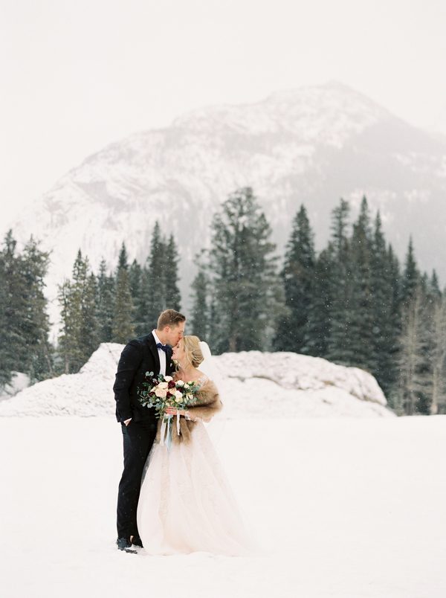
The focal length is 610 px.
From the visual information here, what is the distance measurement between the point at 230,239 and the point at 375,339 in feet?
39.6

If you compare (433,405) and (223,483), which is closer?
(223,483)

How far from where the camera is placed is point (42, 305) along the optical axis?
96.4 feet

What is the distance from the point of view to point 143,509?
17.4 ft

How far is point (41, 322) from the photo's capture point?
2903 centimetres

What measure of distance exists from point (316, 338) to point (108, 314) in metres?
17.0

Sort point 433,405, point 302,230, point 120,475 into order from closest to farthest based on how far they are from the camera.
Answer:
1. point 120,475
2. point 433,405
3. point 302,230

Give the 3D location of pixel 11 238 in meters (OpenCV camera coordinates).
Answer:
(-11.15, -3.19, 32.31)

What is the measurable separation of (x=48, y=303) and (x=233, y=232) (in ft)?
47.5

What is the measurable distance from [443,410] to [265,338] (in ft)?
45.5

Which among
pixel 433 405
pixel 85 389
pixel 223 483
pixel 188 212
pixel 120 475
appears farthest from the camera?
pixel 188 212

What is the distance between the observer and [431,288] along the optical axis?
61656 millimetres

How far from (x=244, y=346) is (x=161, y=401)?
31509mm

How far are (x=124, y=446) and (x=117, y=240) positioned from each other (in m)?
36.9

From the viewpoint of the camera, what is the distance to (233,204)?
4028cm

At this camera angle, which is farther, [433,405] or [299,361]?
[433,405]

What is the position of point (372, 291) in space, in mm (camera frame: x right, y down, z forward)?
(11146, -525, 45594)

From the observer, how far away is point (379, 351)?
43.7m

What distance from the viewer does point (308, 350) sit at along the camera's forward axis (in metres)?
41.6

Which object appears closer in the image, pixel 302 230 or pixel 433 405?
pixel 433 405

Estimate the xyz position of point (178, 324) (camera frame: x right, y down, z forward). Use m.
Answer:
(-0.39, 0.23, 5.42)

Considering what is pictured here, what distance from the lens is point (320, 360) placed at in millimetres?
29797

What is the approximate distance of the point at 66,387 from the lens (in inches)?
847
